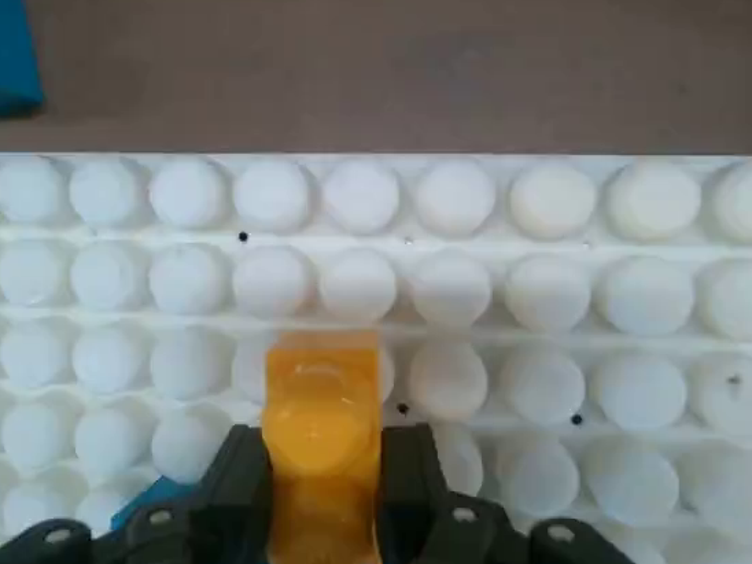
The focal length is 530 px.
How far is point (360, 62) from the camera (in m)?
0.213
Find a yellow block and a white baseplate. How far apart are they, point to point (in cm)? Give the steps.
Yellow block: at (320, 476), depth: about 12.0 cm
White baseplate: at (581, 291), depth: about 17.2 cm
Gap across the image: about 9.0 cm
Depth gap = 17.2 - 12.0 = 5.2 cm
Straight-line distance = sqrt(gap across the image^2 + depth gap^2) = sqrt(9.0^2 + 5.2^2) = 10.4 cm
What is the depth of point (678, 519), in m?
0.176
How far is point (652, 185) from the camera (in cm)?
16.5
